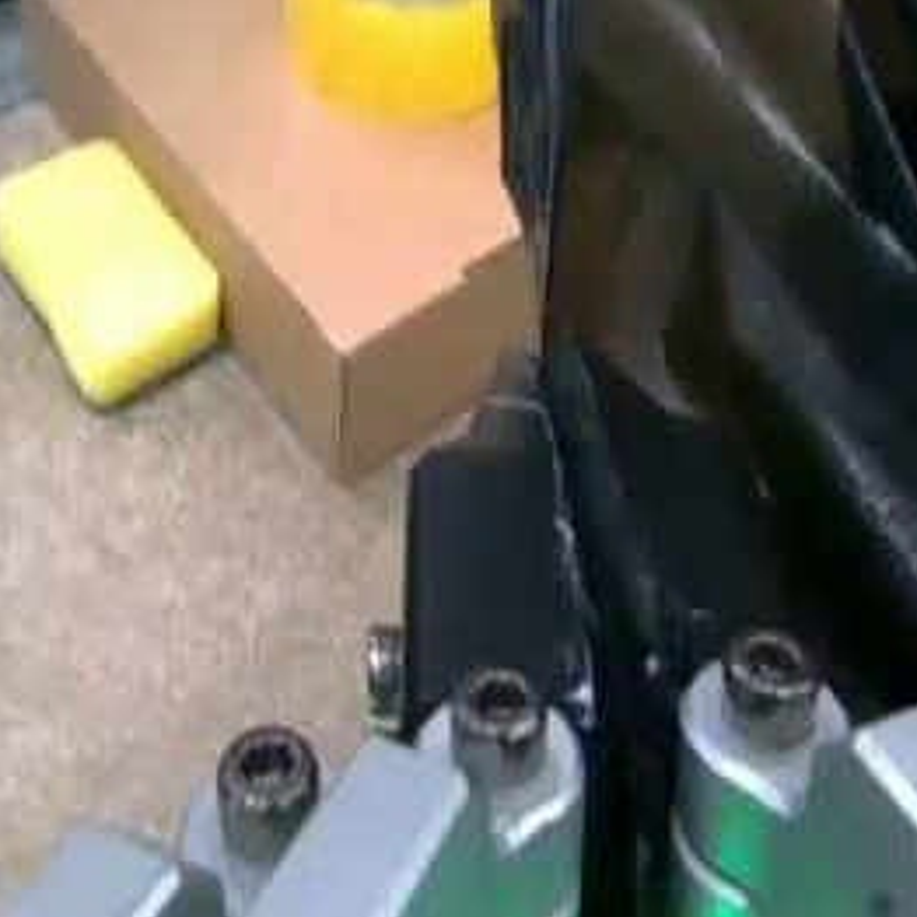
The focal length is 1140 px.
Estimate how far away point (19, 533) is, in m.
0.465
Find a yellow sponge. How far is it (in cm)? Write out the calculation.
Position in the image: (127, 295)
Edges: (44, 162), (170, 368)
Apparent size = √((170 - 44)² + (368 - 162)²) = 241 px
Real size ≈ 11.0 cm
Distance from the camera = focal length · real size / apparent size = 1140 · 11.0 / 241 = 52.0 cm
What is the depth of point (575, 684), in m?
0.093
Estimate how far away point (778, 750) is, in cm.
8.9
